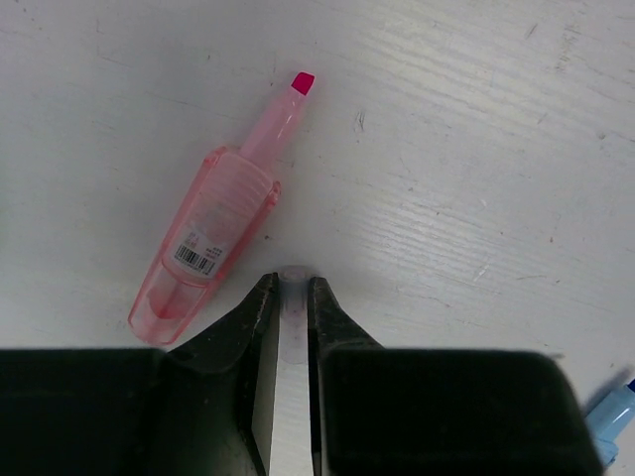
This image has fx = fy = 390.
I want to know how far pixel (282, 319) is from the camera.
15.9cm

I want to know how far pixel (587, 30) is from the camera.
11.5cm

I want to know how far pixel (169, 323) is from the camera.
15.3cm

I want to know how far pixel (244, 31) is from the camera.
11.8cm

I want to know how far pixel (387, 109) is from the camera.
12.6cm

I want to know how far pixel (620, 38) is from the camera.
11.6cm

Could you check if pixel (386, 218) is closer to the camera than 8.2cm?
no

